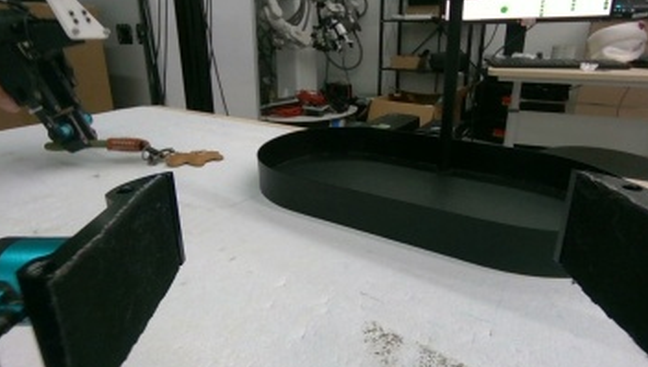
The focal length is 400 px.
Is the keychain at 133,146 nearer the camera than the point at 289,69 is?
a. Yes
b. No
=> a. Yes
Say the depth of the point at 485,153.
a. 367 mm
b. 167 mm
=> a. 367 mm
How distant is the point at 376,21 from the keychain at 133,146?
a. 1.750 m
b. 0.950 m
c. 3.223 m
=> c. 3.223 m
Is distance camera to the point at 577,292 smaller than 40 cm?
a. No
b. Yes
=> b. Yes
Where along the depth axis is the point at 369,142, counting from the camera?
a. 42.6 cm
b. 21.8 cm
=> a. 42.6 cm
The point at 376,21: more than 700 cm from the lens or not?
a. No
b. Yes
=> a. No
